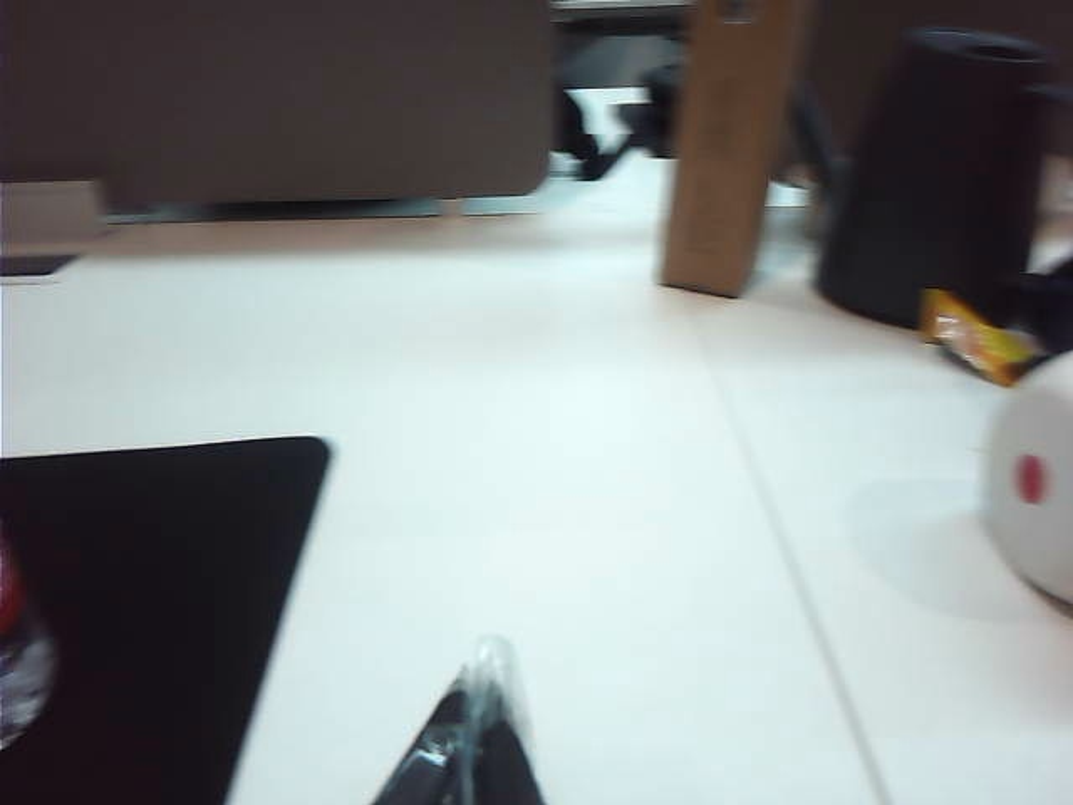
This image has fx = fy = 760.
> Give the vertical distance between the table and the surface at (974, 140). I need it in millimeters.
about 120 millimeters
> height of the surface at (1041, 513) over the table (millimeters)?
about 33 millimeters
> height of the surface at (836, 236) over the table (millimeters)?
about 42 millimeters
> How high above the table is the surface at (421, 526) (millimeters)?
about 0 millimeters
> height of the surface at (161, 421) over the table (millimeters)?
about 0 millimeters
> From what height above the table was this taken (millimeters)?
about 227 millimeters
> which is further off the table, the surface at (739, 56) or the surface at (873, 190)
the surface at (739, 56)
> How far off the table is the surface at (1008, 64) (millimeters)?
about 163 millimeters
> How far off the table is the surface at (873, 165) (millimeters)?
about 96 millimeters
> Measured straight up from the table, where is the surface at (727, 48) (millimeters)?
about 168 millimeters
